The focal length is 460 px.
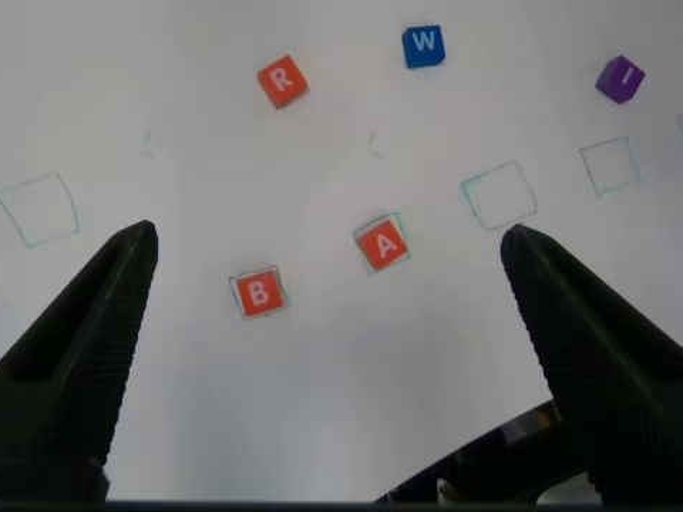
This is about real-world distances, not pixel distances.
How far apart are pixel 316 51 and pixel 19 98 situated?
0.240m

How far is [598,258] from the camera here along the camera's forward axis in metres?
0.443

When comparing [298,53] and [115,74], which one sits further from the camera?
[298,53]

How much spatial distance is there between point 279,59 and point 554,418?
1.295 ft

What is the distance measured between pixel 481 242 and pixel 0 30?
42.7 cm

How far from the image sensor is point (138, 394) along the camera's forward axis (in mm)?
340

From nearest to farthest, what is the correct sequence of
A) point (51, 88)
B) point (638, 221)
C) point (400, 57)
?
point (51, 88)
point (400, 57)
point (638, 221)

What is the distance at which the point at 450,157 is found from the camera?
41.2cm

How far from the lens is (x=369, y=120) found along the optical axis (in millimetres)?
394

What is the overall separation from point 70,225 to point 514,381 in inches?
15.40

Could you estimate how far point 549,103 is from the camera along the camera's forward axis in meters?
0.438

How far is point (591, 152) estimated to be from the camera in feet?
1.465

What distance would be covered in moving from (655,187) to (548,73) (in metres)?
0.148

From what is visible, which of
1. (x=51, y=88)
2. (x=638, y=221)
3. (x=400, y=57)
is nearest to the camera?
(x=51, y=88)

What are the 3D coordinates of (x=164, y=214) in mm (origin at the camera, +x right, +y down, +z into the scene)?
(-140, -33, 350)

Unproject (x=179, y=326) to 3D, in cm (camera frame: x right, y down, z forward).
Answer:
(-12.7, 5.5, 35.0)

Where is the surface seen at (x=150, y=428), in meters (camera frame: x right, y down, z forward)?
(-0.148, 0.134, 0.340)

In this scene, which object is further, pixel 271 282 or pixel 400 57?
pixel 400 57

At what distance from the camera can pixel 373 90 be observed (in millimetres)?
396

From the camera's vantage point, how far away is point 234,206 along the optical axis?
0.363 meters

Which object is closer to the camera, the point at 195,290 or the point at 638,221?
the point at 195,290

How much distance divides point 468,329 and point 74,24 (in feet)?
1.339

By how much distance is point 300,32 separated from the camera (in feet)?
1.253
